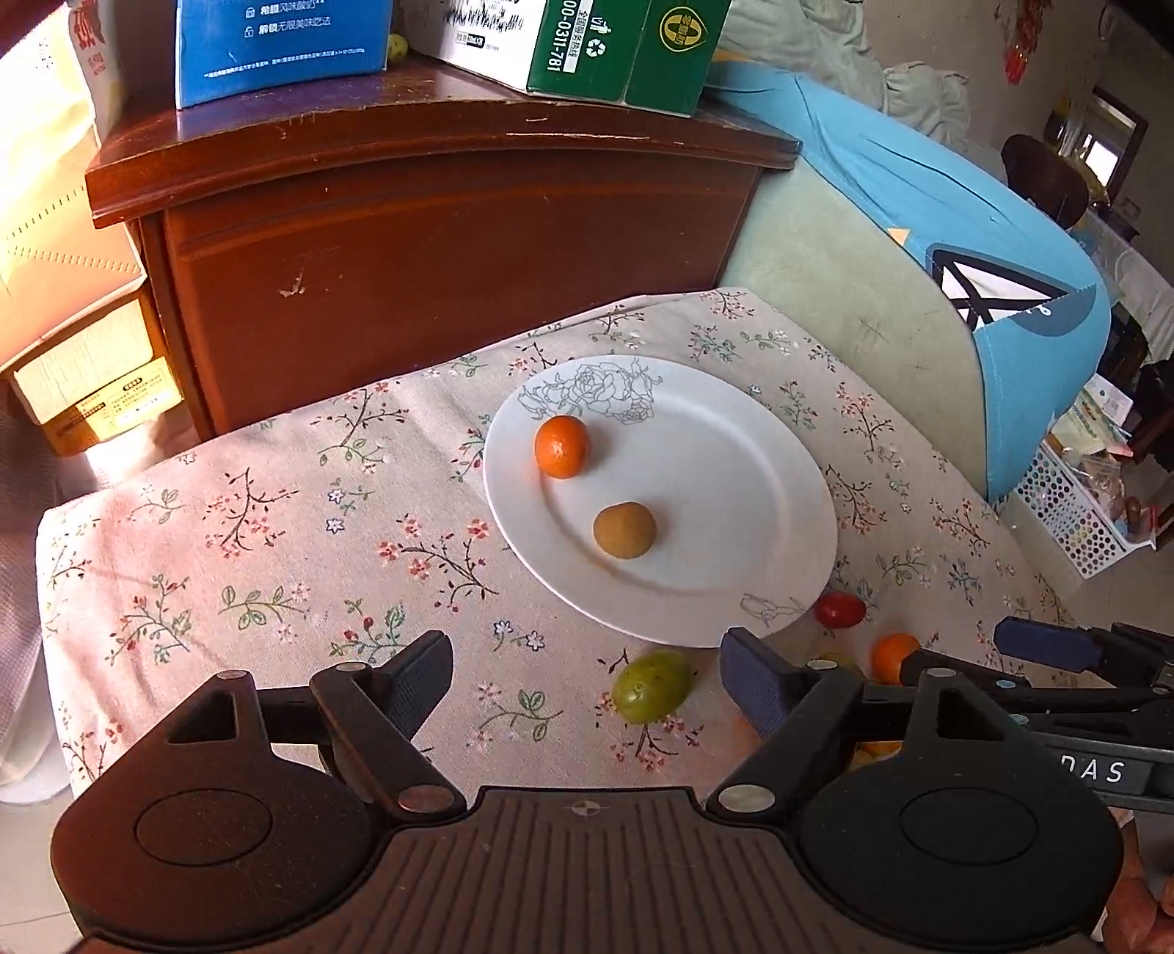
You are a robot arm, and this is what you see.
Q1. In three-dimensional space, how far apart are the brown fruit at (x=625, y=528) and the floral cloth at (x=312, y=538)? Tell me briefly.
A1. Approximately 152 mm.

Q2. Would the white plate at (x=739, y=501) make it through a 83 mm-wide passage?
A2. nope

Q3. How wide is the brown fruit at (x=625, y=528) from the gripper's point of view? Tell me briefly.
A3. Close to 29 mm.

